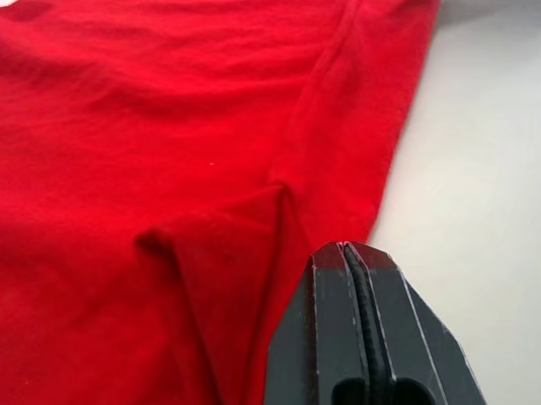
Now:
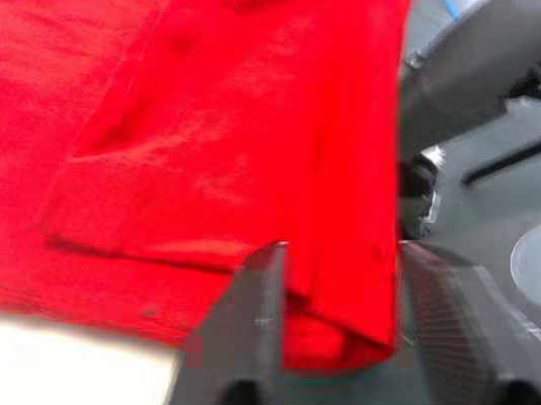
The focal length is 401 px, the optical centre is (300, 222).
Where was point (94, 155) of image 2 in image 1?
moved
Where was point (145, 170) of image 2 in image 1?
moved
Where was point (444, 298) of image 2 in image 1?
on the gripper
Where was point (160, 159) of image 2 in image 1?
moved
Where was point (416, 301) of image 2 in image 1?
on the gripper
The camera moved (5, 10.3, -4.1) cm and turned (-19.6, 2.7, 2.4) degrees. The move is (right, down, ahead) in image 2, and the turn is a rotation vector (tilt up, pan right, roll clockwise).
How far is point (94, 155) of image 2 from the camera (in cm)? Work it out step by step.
In image 1: it moved, so can't triangulate
Depth ~ 10.5 cm
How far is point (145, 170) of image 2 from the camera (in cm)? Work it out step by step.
In image 1: it moved, so can't triangulate
Depth ~ 10.4 cm
